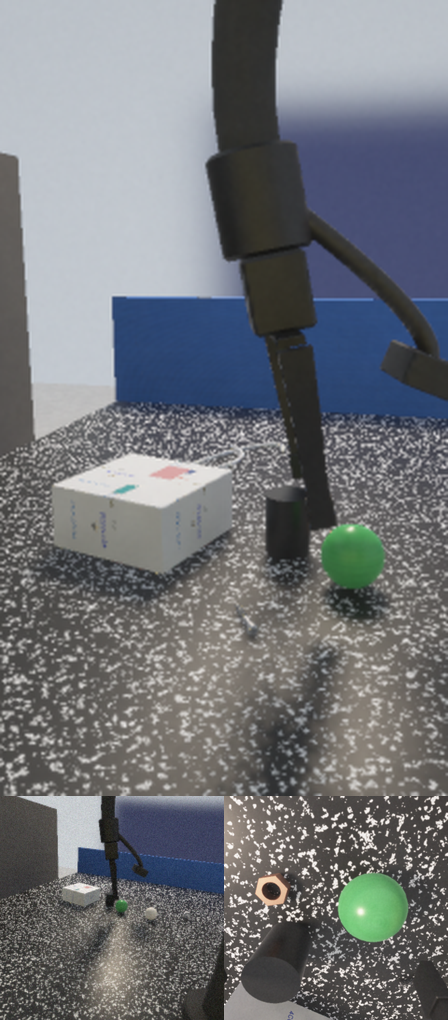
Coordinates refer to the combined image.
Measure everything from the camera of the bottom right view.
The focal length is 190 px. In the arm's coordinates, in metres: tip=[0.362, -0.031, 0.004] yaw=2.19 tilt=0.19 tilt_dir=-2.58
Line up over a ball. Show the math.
Ball: at (373, 907)
Going straight down, the gripper lands at: (326, 924)
Gap right in the picture ≈ 0.027 m
Gap up in the picture ≈ 0.031 m
Picture right, in the arm's axes = (cos(yaw), sin(yaw)) = (cos(2.19), sin(2.19)) = (-0.580, 0.814)
Picture up, in the arm's axes = (-sin(yaw), cos(yaw)) = (-0.814, -0.580)
Move = gap right × picture right + gap up × picture up = 0.027 × (-0.580, 0.814) + 0.031 × (-0.814, -0.580) = (-0.041, 0.004) m
New position = tip + move = (0.362, -0.031) + (-0.041, 0.004) = (0.321, -0.027) m
Length of the move = √((-0.041)² + 0.004²) = 0.041 m
Already lined up (within 0.02 m)? 0.041 ≥ 0.02, so no
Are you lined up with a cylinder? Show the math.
Cylinder: at (278, 963)
Going straight down, the gripper lands at: (326, 924)
Gap right in the picture ≈ -0.024 m
Gap up in the picture ≈ -0.001 m
Picture right, in the arm's axes = (cos(yaw), sin(yaw)) = (cos(2.19), sin(2.19)) = (-0.580, 0.814)
Picture up, in the arm's axes = (-sin(yaw), cos(yaw)) = (-0.814, -0.580)
Move = gap right × picture right + gap up × picture up = -0.024 × (-0.580, 0.814) + (-0.001) × (-0.814, -0.580) = (0.015, -0.019) m
New position = tip + move = (0.362, -0.031) + (0.015, -0.019) = (0.377, -0.050) m
Length of the move = √(0.015² + (-0.019)²) = 0.024 m
Lined up (within 0.02 m)? 0.024 ≥ 0.02, so no
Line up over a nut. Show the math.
Nut: at (265, 893)
Going straight down, the gripper lands at: (326, 924)
Gap right in the picture ≈ -0.042 m
Gap up in the picture ≈ 0.027 m
Picture right, in the arm's axes = (cos(yaw), sin(yaw)) = (cos(2.19), sin(2.19)) = (-0.580, 0.814)
Picture up, in the arm's axes = (-sin(yaw), cos(yaw)) = (-0.814, -0.580)
Move = gap right × picture right + gap up × picture up = -0.042 × (-0.580, 0.814) + 0.027 × (-0.814, -0.580) = (0.002, -0.050) m
New position = tip + move = (0.362, -0.031) + (0.002, -0.050) = (0.364, -0.081) m
Length of the move = √(0.002² + (-0.050)²) = 0.050 m
Already lined up (within 0.02 m)? 0.050 ≥ 0.02, so no
